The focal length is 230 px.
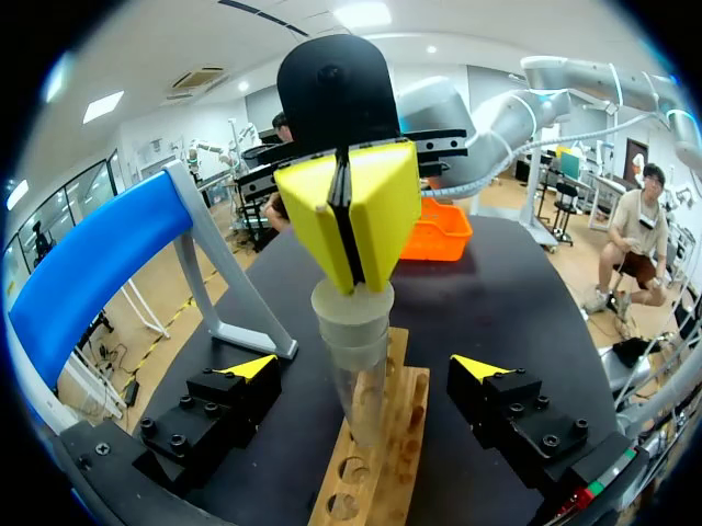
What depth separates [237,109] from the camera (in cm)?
416.0

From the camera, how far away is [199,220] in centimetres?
18.3

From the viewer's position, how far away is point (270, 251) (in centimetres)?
53.5

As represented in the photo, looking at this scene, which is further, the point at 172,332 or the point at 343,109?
the point at 172,332

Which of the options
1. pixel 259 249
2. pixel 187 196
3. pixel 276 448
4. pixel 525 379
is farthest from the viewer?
pixel 259 249

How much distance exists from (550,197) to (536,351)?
4484 mm

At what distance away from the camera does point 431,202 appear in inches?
19.61

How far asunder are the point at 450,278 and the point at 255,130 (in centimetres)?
341.1

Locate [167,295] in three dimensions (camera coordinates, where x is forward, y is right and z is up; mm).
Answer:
(1727, -1955, -214)

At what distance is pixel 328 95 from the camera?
10.2cm

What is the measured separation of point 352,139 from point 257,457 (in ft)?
1.008

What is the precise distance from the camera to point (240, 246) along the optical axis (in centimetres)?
231.8

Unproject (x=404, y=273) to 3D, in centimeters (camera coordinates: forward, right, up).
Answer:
(42.1, 7.7, 0.1)

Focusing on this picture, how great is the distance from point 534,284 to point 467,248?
0.171 meters

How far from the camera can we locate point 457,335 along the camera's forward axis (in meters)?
0.298

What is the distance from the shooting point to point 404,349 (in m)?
0.196

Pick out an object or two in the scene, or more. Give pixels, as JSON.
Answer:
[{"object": "clear stoppered test tube", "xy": [357, 378]}]

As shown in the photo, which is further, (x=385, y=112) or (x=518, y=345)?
(x=518, y=345)
